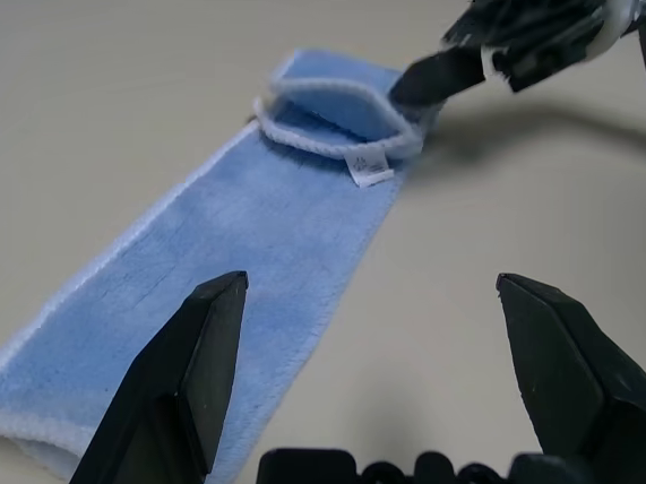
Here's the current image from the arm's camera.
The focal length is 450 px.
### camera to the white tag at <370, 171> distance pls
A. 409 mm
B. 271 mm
B.

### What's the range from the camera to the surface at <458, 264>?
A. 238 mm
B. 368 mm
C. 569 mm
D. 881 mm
A.

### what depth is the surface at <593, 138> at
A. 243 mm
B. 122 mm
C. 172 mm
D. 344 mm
D.

